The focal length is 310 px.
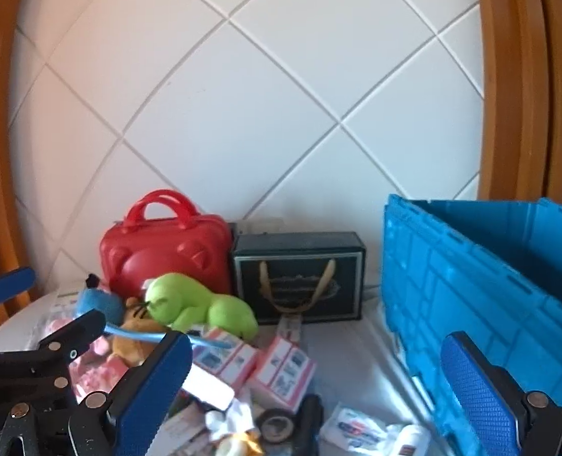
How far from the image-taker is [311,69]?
2.426 feet

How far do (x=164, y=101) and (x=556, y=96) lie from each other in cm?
115.8

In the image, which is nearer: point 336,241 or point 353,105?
point 336,241

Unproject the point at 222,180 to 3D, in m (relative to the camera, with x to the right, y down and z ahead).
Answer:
(-0.156, -0.125, 0.818)

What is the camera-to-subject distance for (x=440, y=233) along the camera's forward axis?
1.124ft

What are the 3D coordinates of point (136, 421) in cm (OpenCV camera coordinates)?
(-4.3, 5.4, 7.0)

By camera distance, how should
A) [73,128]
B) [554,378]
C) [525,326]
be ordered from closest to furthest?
[554,378] → [525,326] → [73,128]

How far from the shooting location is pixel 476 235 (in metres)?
0.535

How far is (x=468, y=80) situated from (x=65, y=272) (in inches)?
55.98

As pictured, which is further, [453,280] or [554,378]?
[453,280]

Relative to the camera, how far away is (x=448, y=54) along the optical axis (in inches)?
28.52

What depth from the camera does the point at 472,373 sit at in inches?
3.17

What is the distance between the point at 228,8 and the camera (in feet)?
2.212

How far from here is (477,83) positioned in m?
0.751

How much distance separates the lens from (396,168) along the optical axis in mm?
829

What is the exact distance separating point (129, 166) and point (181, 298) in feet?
1.584

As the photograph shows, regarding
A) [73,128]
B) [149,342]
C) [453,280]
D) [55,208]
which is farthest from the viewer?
[55,208]

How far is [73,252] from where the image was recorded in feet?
2.788

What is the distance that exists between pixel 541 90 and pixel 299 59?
714 millimetres

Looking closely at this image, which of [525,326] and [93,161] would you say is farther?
[93,161]

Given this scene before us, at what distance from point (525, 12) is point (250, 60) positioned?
0.834 metres

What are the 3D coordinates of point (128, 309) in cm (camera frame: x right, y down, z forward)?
(-32.2, 16.5, 58.4)

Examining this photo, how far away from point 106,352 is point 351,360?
481mm
